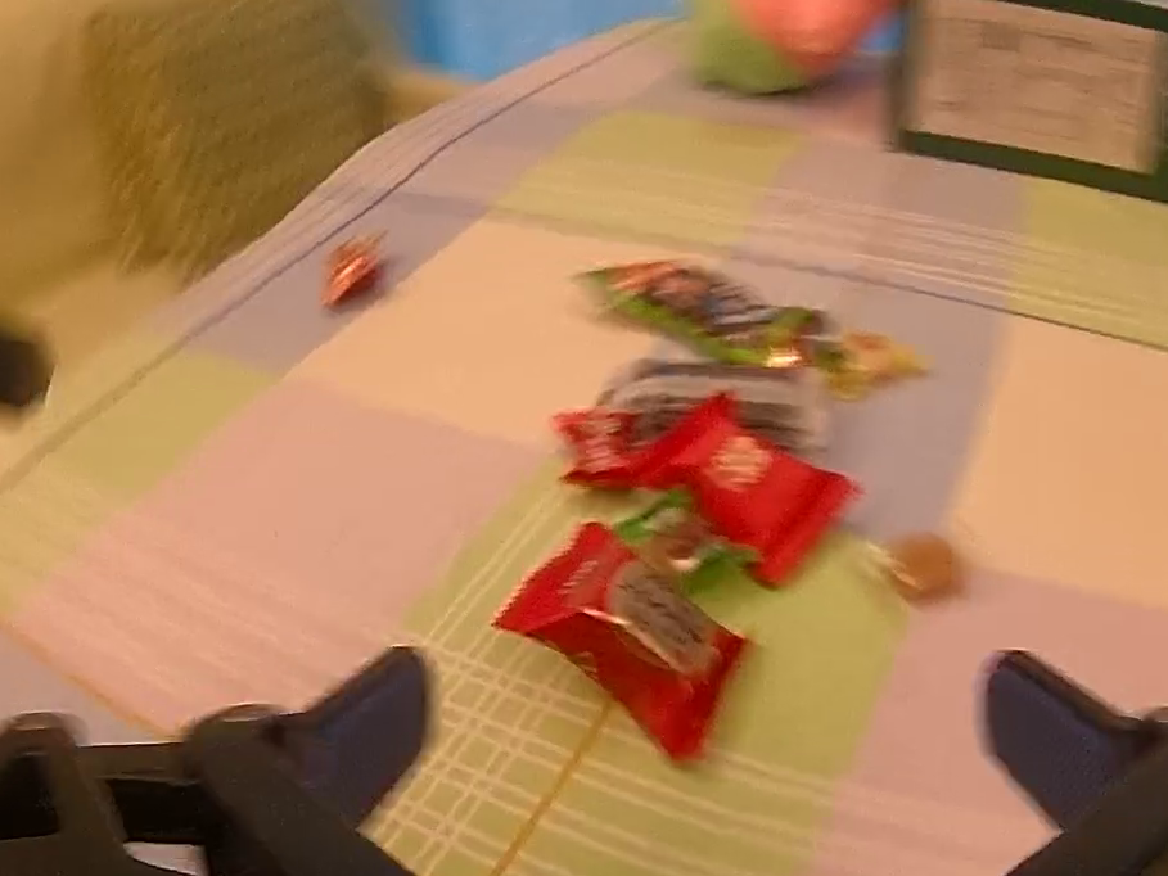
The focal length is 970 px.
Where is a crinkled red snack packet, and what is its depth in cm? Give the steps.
Pixel: (605, 606)
Edges: (540, 568), (718, 701)
Size in the image = sqrt((718 - 540)^2 + (701 - 568)^2) = 222 px
Physical size ≈ 6.3 cm
Depth = focal length * physical size / size in the image = 970 * 6.3 / 222 = 27.5 cm
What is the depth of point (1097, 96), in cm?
52.7
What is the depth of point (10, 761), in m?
0.068
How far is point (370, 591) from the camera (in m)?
0.309
